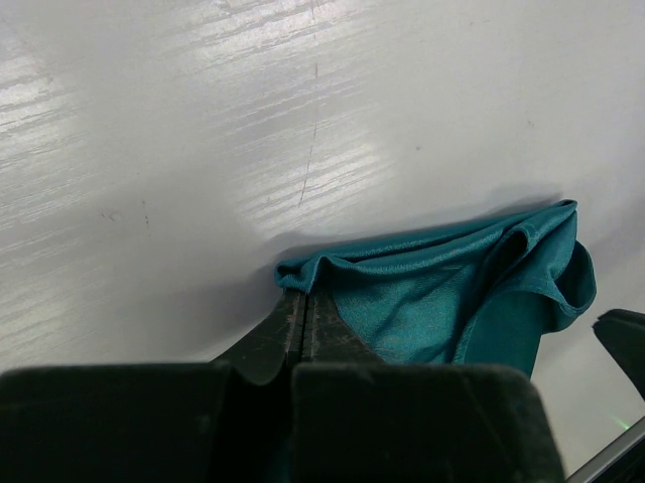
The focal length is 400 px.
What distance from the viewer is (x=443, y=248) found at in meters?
0.169

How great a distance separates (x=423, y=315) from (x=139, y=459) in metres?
0.168

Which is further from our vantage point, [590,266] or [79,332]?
[590,266]

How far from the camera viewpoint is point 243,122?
0.122m

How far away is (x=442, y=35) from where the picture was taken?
141 millimetres

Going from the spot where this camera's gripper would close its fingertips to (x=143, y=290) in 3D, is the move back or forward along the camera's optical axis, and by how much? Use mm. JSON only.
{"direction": "back", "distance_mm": 22}

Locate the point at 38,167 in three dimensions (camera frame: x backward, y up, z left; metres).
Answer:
(-0.103, 0.021, 0.076)

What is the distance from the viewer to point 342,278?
15.4 cm

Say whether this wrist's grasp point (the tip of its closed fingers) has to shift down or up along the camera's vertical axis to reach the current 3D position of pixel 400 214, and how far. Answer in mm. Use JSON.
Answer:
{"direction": "up", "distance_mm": 30}

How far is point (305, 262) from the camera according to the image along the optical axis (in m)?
0.145

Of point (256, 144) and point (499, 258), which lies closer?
point (256, 144)

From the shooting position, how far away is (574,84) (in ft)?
0.588

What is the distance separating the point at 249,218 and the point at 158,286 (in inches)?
1.46

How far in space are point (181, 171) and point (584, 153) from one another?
0.196 meters

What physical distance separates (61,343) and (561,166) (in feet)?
0.742

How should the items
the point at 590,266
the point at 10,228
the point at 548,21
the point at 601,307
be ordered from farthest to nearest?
the point at 601,307
the point at 590,266
the point at 548,21
the point at 10,228

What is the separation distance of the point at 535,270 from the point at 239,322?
0.132 metres

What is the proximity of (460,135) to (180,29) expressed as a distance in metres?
0.110

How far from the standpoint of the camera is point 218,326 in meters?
0.144

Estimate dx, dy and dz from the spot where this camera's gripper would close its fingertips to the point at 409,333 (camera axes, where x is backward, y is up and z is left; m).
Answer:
(-0.037, -0.025, -0.046)

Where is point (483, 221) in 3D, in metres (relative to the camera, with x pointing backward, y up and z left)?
(-0.184, 0.012, -0.074)

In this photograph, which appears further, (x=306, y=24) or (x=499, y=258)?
(x=499, y=258)

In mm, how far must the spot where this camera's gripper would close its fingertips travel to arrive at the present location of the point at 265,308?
19

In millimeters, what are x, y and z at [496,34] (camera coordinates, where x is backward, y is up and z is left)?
(-150, 82, -66)

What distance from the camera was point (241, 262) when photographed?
0.139 metres

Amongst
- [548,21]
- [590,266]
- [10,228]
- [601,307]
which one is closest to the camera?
[10,228]

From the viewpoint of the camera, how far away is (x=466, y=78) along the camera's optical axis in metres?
0.152
